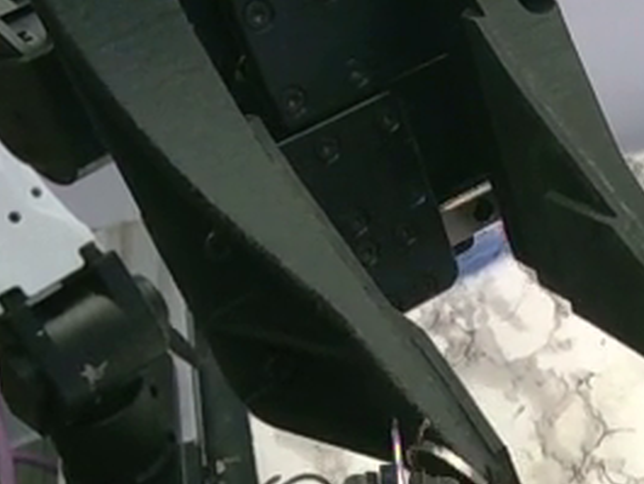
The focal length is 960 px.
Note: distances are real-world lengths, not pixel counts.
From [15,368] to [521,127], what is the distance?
1.248ft

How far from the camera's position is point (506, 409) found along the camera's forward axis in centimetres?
57.8

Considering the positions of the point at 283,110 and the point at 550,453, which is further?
the point at 550,453

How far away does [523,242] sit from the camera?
7.98 inches

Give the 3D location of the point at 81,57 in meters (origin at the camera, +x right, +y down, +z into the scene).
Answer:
(-0.038, -0.029, 0.166)

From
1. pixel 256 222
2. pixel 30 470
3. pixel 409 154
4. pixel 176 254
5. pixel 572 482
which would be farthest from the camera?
pixel 30 470

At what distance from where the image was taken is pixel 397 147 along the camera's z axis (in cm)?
21.0

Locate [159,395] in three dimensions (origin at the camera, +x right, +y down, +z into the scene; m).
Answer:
(-0.101, 0.097, 0.608)

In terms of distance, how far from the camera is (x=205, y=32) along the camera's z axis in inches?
7.51

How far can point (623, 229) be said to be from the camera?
0.17m

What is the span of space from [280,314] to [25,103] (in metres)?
0.06

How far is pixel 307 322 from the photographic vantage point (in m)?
0.17

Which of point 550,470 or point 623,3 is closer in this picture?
point 550,470

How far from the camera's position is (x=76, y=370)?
50.0 cm

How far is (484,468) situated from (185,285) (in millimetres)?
75

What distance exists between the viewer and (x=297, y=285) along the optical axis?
0.16 meters

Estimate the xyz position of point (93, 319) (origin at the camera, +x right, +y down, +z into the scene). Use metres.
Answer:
(-0.116, 0.041, 0.507)

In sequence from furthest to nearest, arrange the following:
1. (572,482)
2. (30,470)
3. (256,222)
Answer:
1. (30,470)
2. (572,482)
3. (256,222)

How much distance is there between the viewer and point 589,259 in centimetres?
17.8

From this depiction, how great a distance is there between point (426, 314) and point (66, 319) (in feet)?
0.86

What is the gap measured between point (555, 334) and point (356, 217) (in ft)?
1.47

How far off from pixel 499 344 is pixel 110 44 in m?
0.50

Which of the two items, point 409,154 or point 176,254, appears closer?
point 176,254
